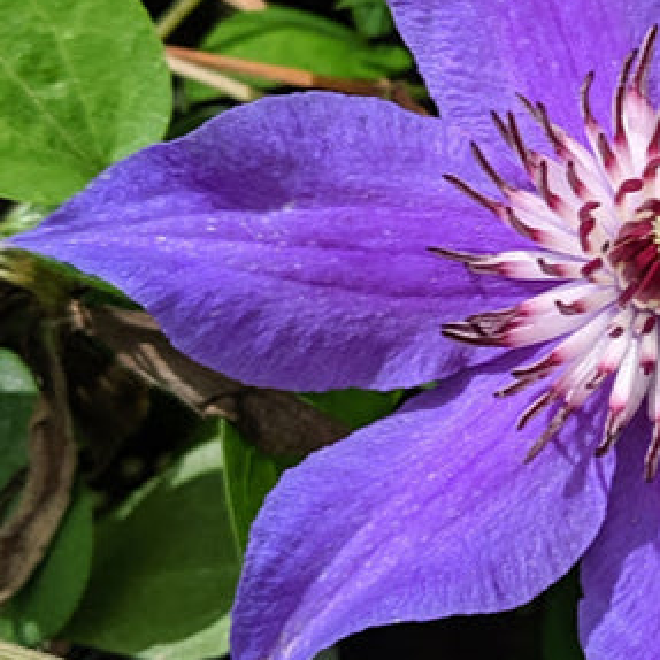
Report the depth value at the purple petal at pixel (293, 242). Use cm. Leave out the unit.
29
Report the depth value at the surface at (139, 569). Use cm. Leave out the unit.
36
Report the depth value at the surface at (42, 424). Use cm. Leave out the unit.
34
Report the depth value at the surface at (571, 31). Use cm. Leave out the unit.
30
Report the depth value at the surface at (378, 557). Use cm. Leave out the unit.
28
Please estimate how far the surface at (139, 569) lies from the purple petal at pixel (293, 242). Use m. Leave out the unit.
0.09
